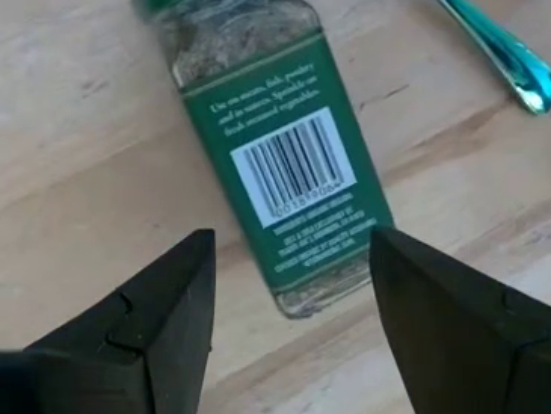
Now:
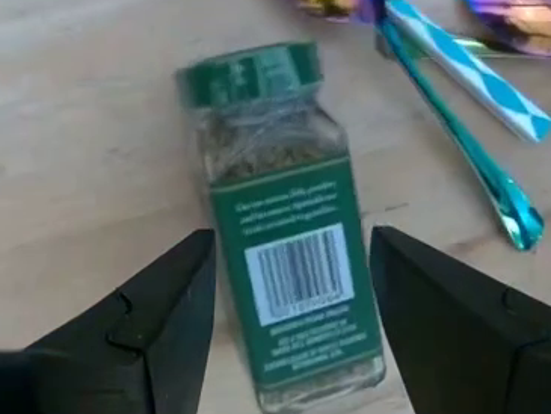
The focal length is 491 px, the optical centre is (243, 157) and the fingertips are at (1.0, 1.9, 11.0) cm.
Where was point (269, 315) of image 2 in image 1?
[270, 216]
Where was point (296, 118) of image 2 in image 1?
[259, 3]
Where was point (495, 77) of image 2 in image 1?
out of view
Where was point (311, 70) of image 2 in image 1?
out of view
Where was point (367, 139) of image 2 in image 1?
[352, 24]
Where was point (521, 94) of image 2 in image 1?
out of view
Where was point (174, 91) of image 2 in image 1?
[129, 4]
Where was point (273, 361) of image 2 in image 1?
[284, 262]
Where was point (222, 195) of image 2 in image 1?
[195, 98]
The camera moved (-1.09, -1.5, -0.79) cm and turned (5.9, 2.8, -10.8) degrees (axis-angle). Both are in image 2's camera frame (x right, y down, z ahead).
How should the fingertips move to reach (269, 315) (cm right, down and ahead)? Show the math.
Same point in image 1: (270, 216)
Lens distortion: small
Corrected for the turn = (270, 216) rotated by (-5.9, -2.8, 10.8) degrees = (230, 270)
Shift in y = 270 - 315 = -45 px
Pixels from centre = 270 - 157 = 113 px
Depth = (focal length * move down - pixels from centre * move ahead) / shift = (491 * (-1.5) - 113 * (-0.79)) / (-45) = (-736.5 - (-89.27)) / (-45) = -647.23 / (-45) = 14.4 cm
Right of the camera = (x - centre x) * depth / focal length = (269 - 243) * 14.4 / 491 = 0.8 cm
Down from the camera = (y - centre y) * depth / focal length = (315 - 157) * 14.4 / 491 = 4.6 cm
From the fingertips = (right, down, depth) - fingertips = (0.8, 4.6, 14.4) - (1.0, 1.9, 11.0) = (-0.2, 2.7, 3.4) cm
Between the fingers? no
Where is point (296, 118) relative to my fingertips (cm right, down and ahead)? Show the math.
Same point in image 1: (259, 3)
Lens distortion: small
Corrected for the turn = (259, 3) rotated by (-5.9, -2.8, 10.8) degrees = (258, 60)
Shift in y = 60 - 118 = -58 px
Pixels from centre = 60 - 157 = -97 px
Depth = (focal length * move down - pixels from centre * move ahead) / shift = (491 * (-1.5) - (-97) * (-0.79)) / (-58) = (-736.5 - 76.63) / (-58) = -813.13 / (-58) = 14.0 cm
Right of the camera = (x - centre x) * depth / focal length = (296 - 243) * 14.0 / 491 = 1.5 cm
Down from the camera = (y - centre y) * depth / focal length = (118 - 157) * 14.0 / 491 = -1.1 cm
From the fingertips = (right, down, depth) - fingertips = (1.5, -1.1, 14.0) - (1.0, 1.9, 11.0) = (0.5, -3.0, 3.0) cm
Between the fingers? no
